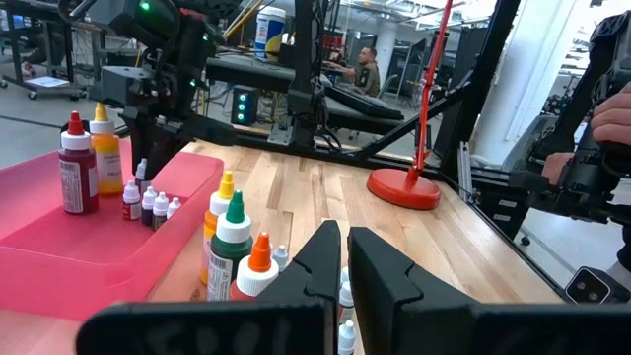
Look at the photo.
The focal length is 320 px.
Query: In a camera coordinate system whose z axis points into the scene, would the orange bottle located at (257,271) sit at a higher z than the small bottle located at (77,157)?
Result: no
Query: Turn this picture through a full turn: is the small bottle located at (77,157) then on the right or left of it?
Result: left
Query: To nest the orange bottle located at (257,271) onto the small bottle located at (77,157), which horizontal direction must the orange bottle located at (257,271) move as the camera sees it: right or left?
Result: left
